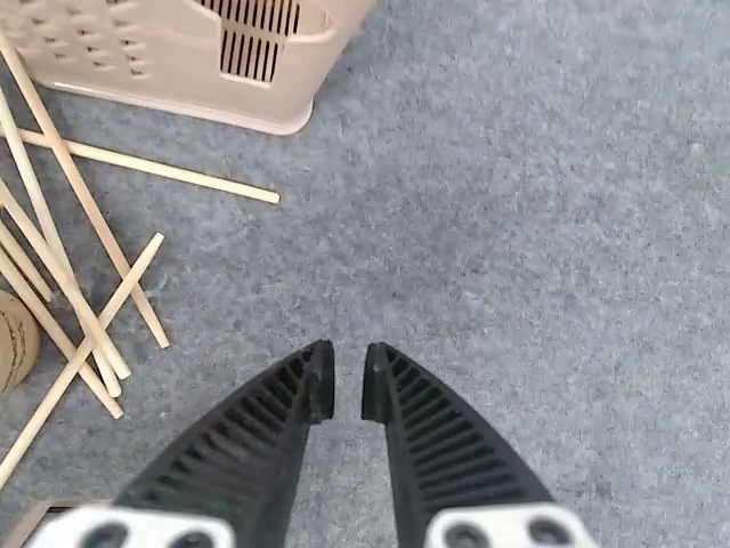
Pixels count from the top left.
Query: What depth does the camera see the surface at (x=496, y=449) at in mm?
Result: 94
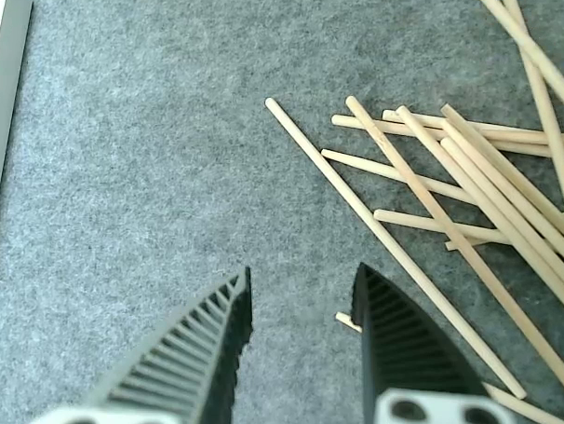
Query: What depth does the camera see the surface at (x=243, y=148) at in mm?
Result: 247
